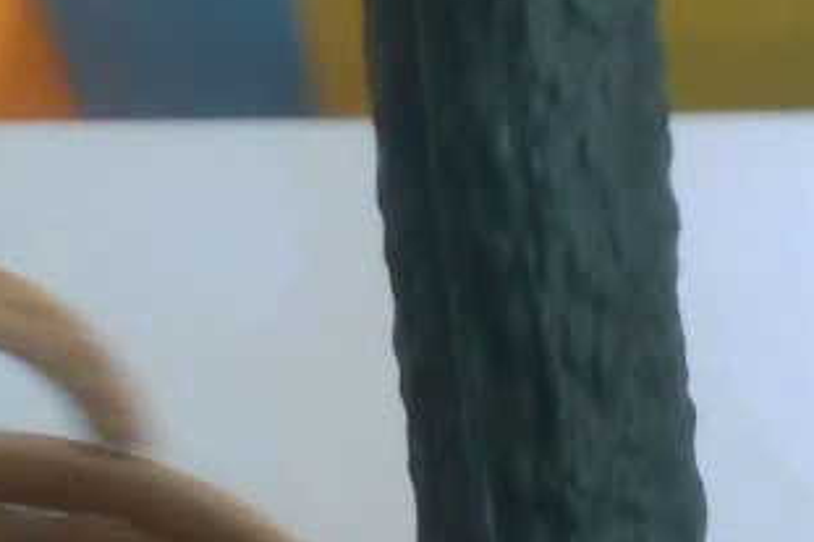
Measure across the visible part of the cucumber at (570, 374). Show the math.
Actual size ≈ 2.8 cm
Opposite edges: (402, 392), (684, 363)
Apparent size = √((684 − 402)² + (392 − 363)²) = 283 px
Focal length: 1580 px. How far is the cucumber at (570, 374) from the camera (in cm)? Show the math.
Depth = focal length × actual size / apparent size = 1580 × 2.8 / 283 = 15.6 cm
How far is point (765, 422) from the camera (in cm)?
51.5
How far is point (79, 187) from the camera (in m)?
0.616
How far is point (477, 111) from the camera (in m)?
0.152
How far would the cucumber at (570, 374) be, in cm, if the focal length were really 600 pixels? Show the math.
Depth = focal length × actual size / apparent size = 600 × 2.8 / 283 = 5.9 cm
